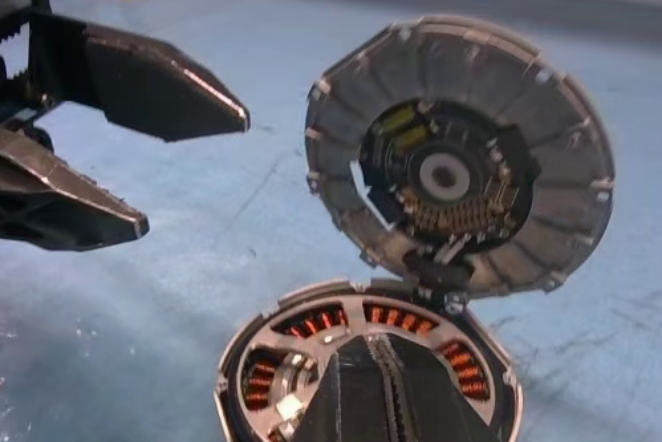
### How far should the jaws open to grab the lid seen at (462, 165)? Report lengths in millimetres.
88 millimetres

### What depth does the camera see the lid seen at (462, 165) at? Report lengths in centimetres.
15.4 centimetres

